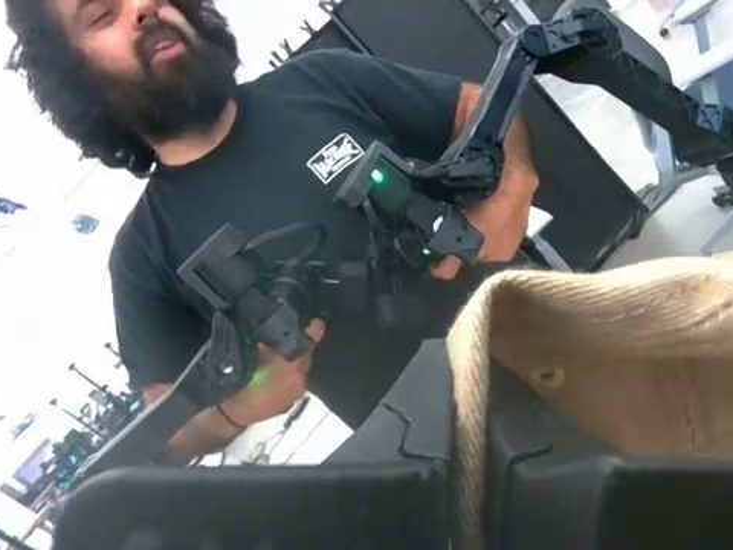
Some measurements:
Prompt: camera to the point at (468, 359) distance pls
Report lengths in inches.
Response: ~3.5 inches

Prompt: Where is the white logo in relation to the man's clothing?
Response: The white logo is on the chest of his shirt.

Prompt: Compared with the point at (579, 281), is the point at (588, 23) closer to the camera? True or false?
Response: False

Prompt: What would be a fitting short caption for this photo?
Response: Man holding two robotic control devices

Prompt: Is the distance from the camera to the point at (162, 431) greater than the distance to the black shirt at (301, 184)? True or false?
Response: False

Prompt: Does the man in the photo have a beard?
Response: Yes, he does.

Prompt: distance from camera to the point at (730, 75)? Report lengths in inches.
Response: ~56.8 inches

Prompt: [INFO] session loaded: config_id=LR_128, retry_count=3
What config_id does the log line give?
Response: LR_128

